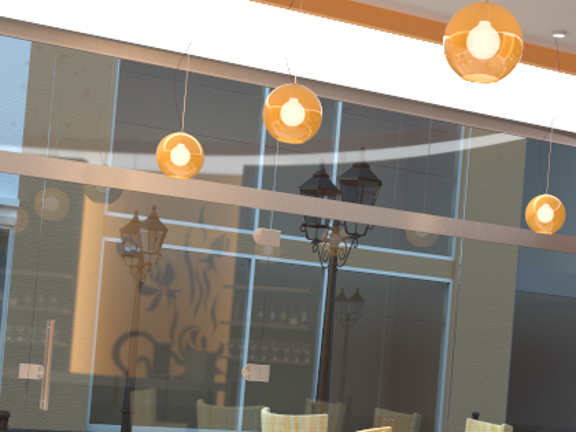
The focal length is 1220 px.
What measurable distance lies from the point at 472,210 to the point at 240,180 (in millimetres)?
1978

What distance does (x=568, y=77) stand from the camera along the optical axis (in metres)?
9.85

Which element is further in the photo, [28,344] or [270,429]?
[270,429]

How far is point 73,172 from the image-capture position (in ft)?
28.0

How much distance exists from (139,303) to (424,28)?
114 inches

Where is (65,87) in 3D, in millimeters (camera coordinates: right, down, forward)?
(-1489, -856, 8572)

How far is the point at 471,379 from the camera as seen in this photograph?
964cm

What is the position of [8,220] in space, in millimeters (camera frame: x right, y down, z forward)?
(-1835, 40, 8356)

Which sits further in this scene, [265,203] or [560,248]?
[560,248]

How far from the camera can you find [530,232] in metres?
9.95

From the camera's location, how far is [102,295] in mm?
8545

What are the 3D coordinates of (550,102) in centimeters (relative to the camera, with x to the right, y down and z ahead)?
(217, -95, 1003)

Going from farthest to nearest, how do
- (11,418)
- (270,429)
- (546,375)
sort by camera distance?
(546,375) → (270,429) → (11,418)

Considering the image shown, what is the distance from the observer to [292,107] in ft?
19.9

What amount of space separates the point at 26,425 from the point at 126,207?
1634 mm

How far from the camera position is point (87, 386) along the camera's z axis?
8452 millimetres

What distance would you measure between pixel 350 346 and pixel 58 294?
2219 millimetres

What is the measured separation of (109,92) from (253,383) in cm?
228

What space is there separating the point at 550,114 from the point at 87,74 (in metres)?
3.78

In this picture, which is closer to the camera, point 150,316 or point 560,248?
point 150,316

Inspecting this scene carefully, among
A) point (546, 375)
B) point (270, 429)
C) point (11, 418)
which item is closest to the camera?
point (11, 418)

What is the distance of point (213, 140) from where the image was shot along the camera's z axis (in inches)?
352

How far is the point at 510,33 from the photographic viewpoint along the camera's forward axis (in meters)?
4.43
